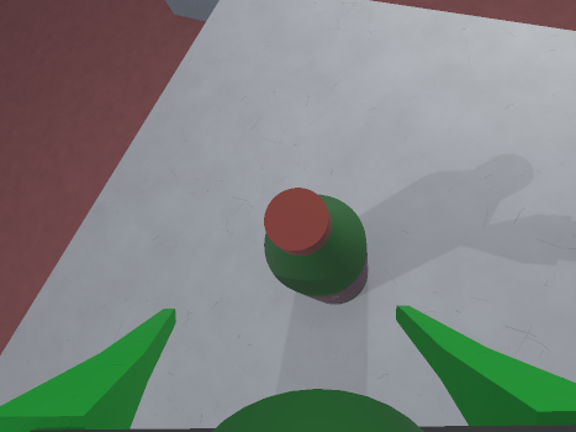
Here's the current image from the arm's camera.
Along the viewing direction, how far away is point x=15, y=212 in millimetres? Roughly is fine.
1458
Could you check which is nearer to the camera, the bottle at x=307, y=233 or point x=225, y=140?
bottle at x=307, y=233
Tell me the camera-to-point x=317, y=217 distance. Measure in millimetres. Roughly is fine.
152
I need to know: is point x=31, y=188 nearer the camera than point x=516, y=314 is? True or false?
false
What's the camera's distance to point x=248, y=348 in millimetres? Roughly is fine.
308
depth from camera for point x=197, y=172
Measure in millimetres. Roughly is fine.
377
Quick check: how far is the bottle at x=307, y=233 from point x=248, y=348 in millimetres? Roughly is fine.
201
